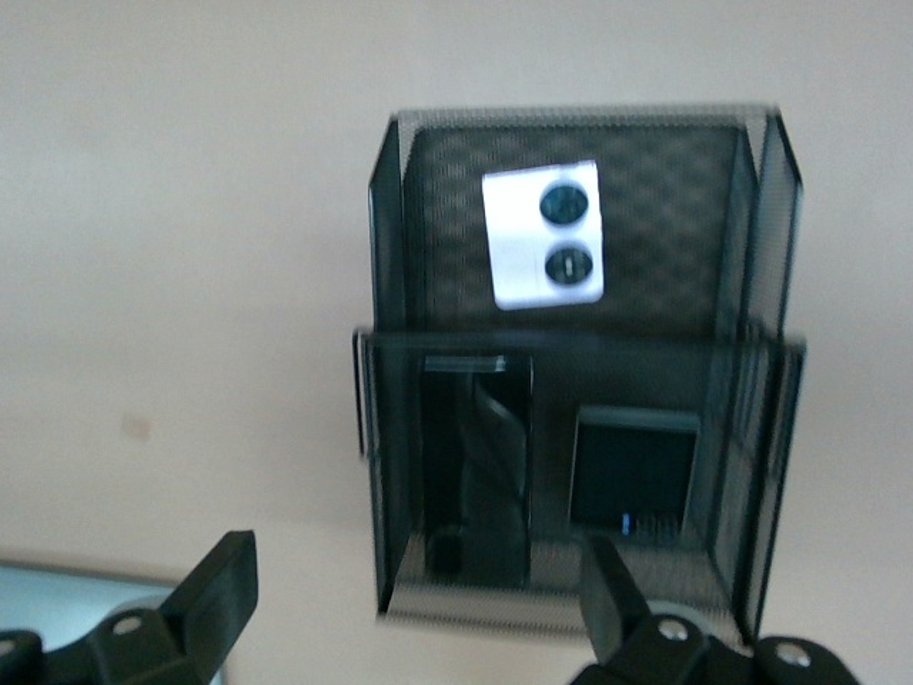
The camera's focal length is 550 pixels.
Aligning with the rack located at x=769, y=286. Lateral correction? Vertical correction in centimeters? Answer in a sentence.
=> I'd say 20.0 cm right and 7.5 cm up.
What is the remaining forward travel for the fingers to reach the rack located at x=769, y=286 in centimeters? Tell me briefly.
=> 17.6 cm from the fingertips.
